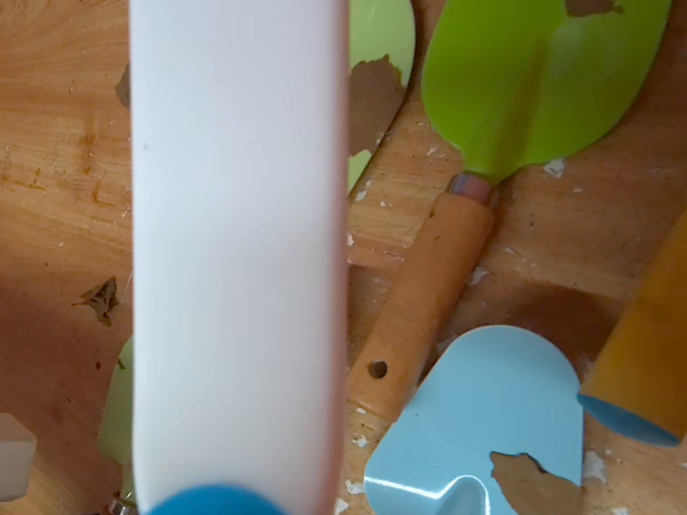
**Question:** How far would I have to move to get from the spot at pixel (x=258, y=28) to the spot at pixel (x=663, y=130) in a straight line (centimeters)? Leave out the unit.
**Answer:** 17.7

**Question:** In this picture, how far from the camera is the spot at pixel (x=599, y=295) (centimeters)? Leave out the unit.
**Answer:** 20.3

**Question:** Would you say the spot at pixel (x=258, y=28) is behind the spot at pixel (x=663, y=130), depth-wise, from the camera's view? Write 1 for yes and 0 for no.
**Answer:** 0

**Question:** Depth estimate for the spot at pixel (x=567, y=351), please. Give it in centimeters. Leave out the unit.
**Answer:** 20.4

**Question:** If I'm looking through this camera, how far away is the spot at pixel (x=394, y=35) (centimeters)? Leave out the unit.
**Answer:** 24.1

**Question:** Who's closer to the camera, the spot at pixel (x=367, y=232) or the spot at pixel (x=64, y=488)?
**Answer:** spot at pixel (x=367, y=232)

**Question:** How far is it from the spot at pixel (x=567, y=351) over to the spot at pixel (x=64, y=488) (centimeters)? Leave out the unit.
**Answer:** 30.2

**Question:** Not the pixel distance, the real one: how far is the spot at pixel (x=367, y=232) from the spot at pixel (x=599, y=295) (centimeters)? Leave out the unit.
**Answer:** 8.7

